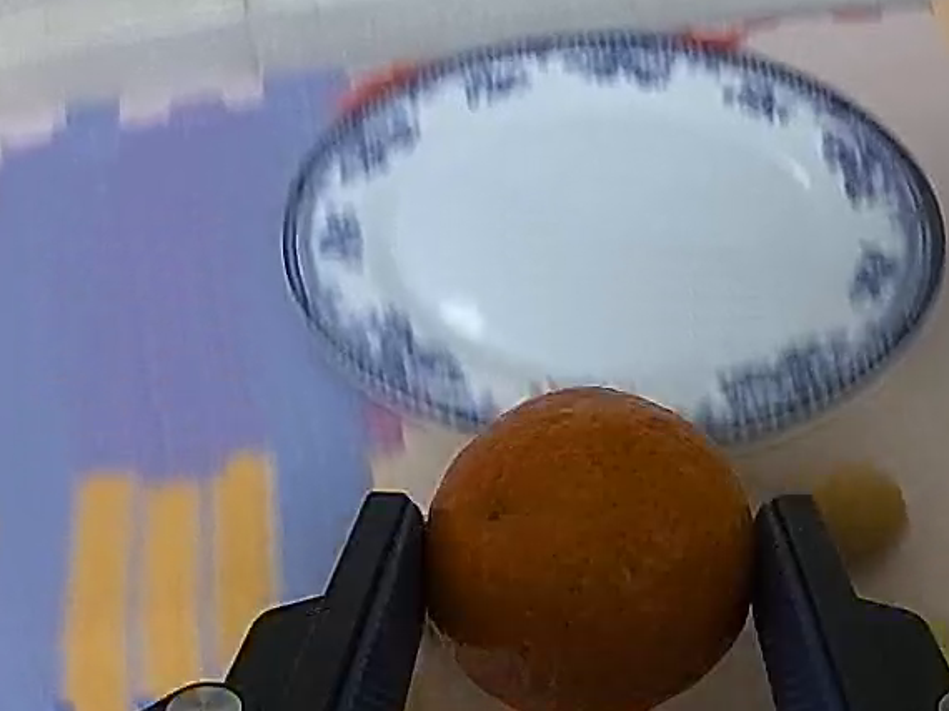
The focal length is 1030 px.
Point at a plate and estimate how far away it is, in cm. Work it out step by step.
Position in the image: (678, 222)
Endpoints: (286, 217), (942, 254)
Apparent size = √((942 - 286)² + (254 - 217)²) = 657 px
True size ≈ 21.6 cm
Distance = focal length · true size / apparent size = 1030 · 21.6 / 657 = 33.9 cm
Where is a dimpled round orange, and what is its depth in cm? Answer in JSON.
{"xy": [585, 538], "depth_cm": 10.2}
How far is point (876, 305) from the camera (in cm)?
30.2
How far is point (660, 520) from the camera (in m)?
0.105
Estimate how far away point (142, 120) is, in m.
0.386
